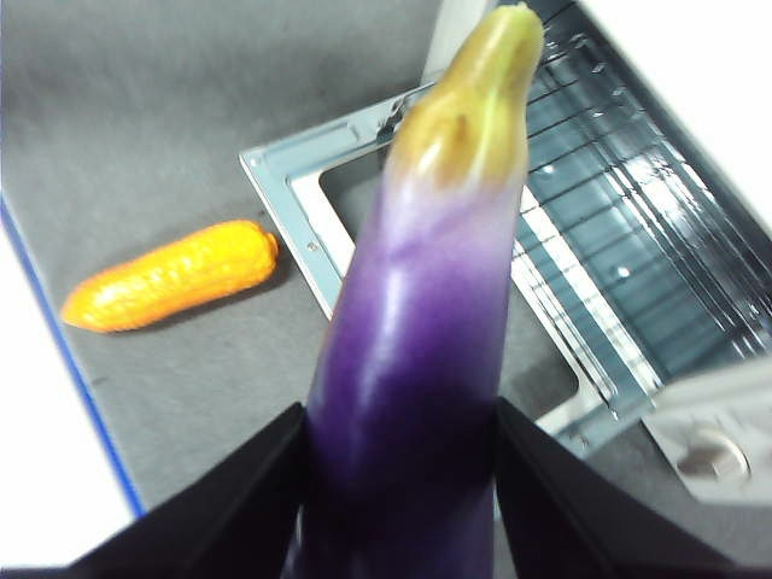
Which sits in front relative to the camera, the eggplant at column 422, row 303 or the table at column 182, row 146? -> eggplant
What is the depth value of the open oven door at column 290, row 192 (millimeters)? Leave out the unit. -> 378
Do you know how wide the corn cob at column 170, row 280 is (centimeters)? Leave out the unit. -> 4.4
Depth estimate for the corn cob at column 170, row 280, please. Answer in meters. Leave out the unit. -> 0.344
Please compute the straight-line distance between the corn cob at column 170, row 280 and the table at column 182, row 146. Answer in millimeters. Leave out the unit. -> 131
